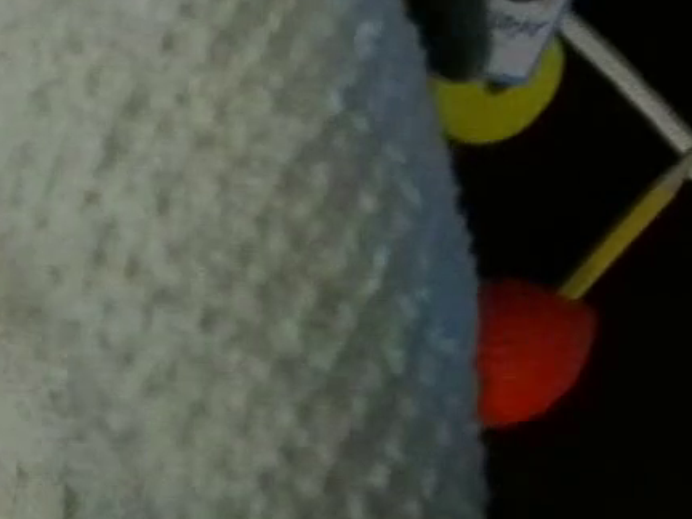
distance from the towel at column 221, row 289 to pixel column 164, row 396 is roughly 1.3cm
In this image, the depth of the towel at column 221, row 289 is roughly 12.7cm.
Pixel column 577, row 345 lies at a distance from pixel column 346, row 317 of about 24.6cm.
